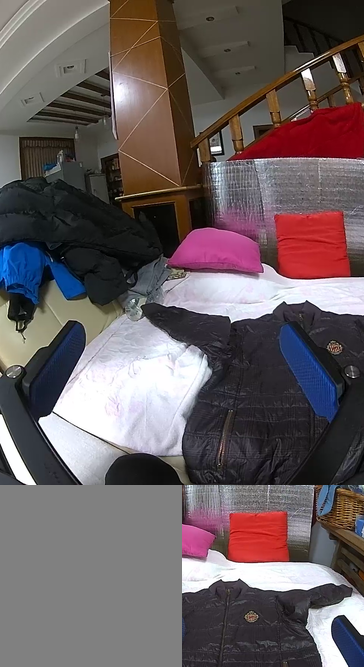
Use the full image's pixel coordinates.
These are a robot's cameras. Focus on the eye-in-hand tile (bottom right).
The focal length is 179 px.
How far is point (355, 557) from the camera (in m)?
1.046
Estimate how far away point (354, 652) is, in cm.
7.8
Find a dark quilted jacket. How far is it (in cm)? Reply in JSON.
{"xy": [242, 651], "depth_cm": 42.7}
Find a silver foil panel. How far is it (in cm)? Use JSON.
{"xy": [248, 490], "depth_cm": 116.2}
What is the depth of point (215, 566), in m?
0.910
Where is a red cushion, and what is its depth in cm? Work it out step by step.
Pixel: (258, 537)
Endpoints: (229, 537), (287, 536)
Size in pixels = sqrt((287 - 229)**2 + (537 - 536)**2) = 58 px
Actual size ~ 38.6 cm
Depth = focal length * actual size / size in pixels = 179 * 38.6 / 58 = 119.1 cm
